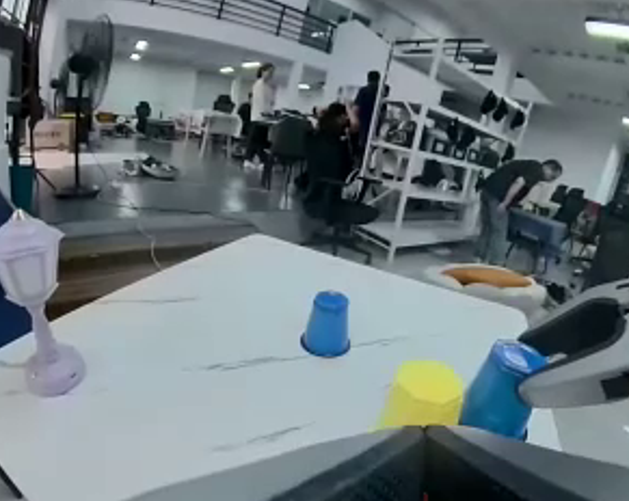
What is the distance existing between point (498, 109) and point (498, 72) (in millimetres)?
990

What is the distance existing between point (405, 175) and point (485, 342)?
8.266 ft

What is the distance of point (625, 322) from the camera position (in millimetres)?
148

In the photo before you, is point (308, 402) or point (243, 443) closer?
point (243, 443)

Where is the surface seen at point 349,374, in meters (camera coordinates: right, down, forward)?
(0.041, 0.166, 0.420)

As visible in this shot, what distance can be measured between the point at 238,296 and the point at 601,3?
11.931 feet

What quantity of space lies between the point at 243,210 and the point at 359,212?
1.036m

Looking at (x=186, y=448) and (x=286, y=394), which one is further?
(x=286, y=394)

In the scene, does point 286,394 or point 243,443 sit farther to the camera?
point 286,394

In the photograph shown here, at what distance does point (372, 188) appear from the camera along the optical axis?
3.130 meters

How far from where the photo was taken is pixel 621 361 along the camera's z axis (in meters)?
0.131

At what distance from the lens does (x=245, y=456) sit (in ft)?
0.971

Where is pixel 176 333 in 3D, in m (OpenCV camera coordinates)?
(-0.200, 0.115, 0.468)

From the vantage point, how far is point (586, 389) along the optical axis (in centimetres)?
14.7

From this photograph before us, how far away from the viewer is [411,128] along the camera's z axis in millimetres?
2681

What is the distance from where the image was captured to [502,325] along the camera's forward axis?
57.1 cm

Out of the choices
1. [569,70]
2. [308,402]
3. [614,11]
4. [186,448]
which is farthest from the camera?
[569,70]

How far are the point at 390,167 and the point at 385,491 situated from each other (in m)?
3.103

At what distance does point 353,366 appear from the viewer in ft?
1.435

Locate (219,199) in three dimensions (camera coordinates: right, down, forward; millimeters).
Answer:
(-908, -477, 3199)

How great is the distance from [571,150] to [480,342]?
5.142m

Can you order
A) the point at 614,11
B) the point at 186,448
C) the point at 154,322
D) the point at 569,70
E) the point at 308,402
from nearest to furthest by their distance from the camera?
1. the point at 186,448
2. the point at 308,402
3. the point at 154,322
4. the point at 614,11
5. the point at 569,70

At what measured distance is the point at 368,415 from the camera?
0.352m
